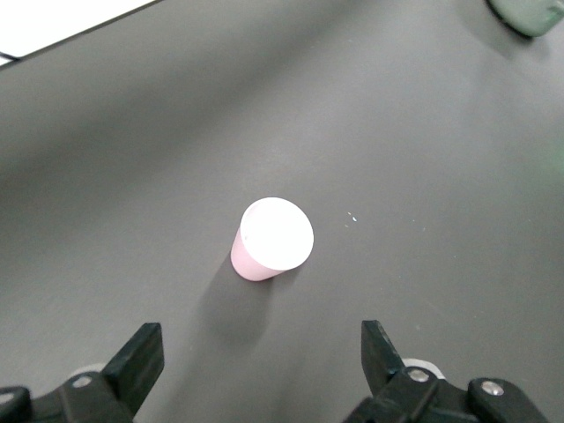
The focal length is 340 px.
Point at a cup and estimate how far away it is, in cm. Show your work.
Pixel: (273, 242)
Opposite edges: (231, 252), (309, 221)
Size in pixels = sqrt((309 - 231)**2 + (252 - 221)**2) = 84 px
Real size ~ 8.8 cm
Depth = focal length * real size / size in pixels = 340 * 8.8 / 84 = 35.6 cm
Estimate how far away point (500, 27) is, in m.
1.032
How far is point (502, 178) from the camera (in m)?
0.681
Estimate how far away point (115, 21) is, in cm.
47.5
